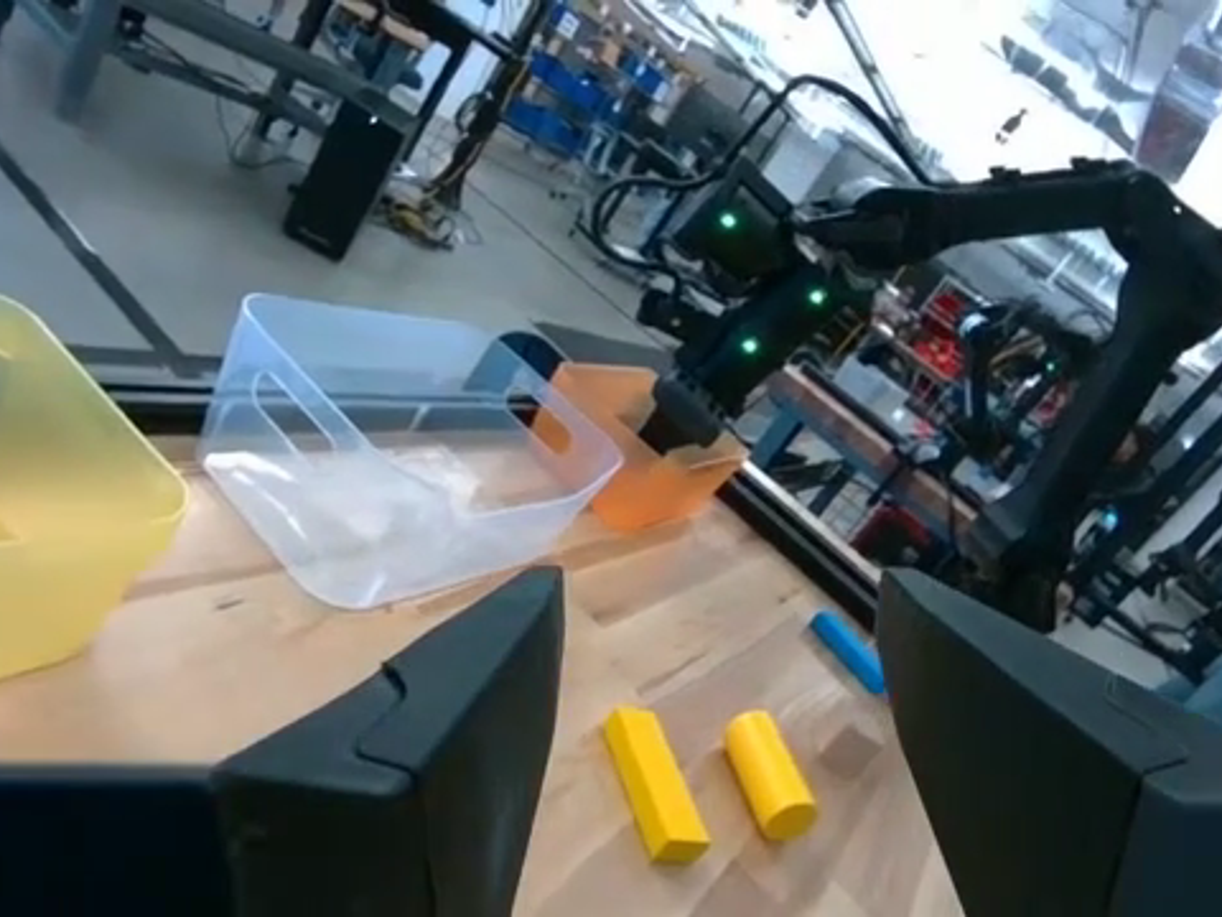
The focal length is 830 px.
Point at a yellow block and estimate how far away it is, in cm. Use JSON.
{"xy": [645, 762], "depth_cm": 38.1}
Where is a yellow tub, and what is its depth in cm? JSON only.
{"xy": [11, 495], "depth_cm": 29.7}
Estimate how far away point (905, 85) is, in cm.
399.4
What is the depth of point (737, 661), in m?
0.55
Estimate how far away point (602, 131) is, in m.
4.44
